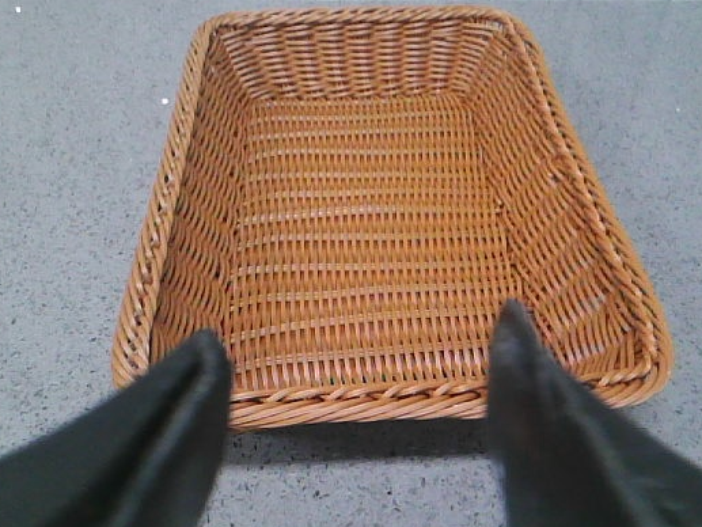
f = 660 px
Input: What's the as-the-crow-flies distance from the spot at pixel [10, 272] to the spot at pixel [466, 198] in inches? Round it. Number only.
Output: 11
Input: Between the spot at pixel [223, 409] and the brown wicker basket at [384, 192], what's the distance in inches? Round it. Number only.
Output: 14
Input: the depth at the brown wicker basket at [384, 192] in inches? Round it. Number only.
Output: 17
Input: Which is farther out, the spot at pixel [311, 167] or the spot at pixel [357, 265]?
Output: spot at pixel [311, 167]
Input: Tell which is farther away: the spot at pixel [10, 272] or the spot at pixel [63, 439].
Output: spot at pixel [10, 272]
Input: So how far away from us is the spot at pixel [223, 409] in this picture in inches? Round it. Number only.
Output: 4
